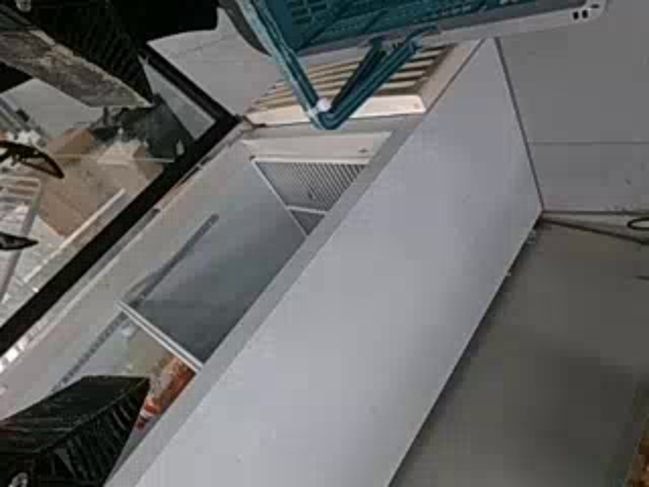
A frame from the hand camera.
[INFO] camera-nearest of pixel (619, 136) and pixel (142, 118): pixel (619, 136)
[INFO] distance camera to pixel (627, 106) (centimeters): 77
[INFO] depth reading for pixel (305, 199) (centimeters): 109
